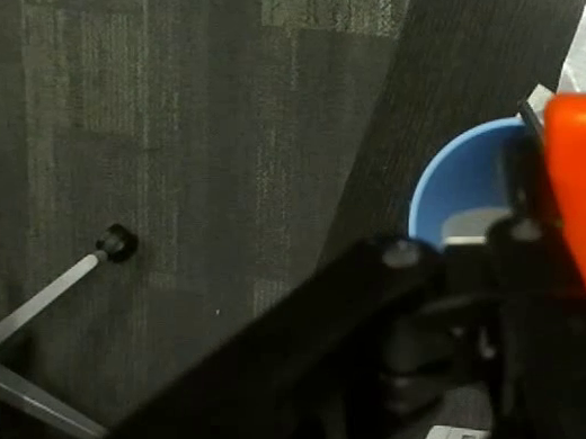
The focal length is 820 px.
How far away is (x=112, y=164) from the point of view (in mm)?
1771

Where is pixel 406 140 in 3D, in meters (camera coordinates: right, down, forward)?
(0.062, -0.043, 0.447)

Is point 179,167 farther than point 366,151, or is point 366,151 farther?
point 179,167

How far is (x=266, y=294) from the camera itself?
1695mm

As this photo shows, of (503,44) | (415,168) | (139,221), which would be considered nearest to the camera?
(503,44)

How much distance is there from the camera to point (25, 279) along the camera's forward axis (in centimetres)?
194.7

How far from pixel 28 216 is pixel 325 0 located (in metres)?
0.827

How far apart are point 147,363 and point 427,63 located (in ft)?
5.025

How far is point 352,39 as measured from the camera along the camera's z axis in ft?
4.845

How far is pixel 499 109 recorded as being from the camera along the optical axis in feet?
1.382

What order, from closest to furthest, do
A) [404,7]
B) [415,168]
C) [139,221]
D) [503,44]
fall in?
[503,44] < [415,168] < [404,7] < [139,221]

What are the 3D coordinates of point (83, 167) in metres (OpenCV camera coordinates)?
(-0.415, -0.111, 1.803)

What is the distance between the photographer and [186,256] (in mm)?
1751

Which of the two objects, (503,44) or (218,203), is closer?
(503,44)

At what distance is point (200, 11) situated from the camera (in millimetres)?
1593

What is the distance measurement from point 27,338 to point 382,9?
110.4cm

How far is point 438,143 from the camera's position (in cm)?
44.0

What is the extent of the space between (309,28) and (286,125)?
18.9 centimetres

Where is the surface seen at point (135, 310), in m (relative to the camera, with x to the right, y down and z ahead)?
(-0.316, 0.186, 1.843)

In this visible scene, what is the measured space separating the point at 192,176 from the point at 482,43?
131.3cm

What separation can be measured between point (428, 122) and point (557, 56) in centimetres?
7.8

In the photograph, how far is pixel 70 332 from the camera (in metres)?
1.935

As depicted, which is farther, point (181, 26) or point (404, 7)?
point (181, 26)
